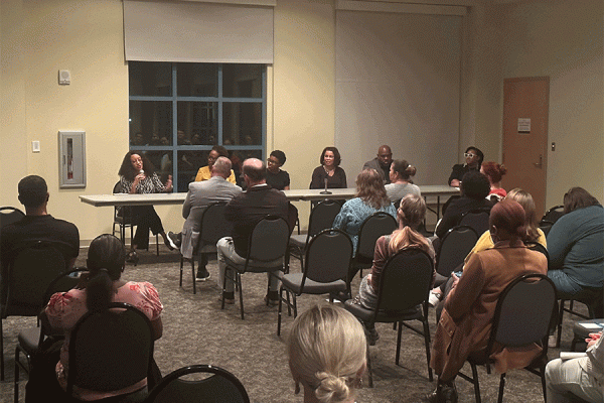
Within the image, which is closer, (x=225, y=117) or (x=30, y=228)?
(x=30, y=228)

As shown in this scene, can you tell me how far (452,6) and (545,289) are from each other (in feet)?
25.7

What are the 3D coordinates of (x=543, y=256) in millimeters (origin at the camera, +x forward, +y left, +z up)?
(3689, -1244, -283)

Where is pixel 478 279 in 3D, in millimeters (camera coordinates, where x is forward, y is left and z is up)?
(3520, -870, -384)

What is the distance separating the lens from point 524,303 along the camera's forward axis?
354 centimetres

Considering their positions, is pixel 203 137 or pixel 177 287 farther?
pixel 203 137

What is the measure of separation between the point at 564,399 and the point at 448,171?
25.7 ft

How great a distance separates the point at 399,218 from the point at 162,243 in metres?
5.38

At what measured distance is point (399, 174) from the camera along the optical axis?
721 centimetres

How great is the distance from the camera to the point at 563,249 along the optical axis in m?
4.73

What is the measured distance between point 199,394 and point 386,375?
228 centimetres

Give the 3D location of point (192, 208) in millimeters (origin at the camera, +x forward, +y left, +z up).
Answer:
(6648, 1016, -61)

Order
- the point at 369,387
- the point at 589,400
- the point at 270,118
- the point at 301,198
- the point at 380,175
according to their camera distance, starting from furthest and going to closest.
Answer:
the point at 270,118 → the point at 301,198 → the point at 380,175 → the point at 369,387 → the point at 589,400

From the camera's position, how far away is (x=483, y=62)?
10.7 m

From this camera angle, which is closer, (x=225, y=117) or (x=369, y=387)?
(x=369, y=387)

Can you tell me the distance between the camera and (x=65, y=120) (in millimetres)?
8719

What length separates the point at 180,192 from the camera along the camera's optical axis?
8.94 m

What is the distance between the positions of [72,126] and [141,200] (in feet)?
6.19

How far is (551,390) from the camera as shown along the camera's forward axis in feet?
10.7

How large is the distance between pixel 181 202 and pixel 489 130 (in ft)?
17.6

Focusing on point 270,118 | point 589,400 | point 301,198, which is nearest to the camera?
point 589,400

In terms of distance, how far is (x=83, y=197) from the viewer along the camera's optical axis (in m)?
7.73

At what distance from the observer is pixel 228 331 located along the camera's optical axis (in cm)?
536
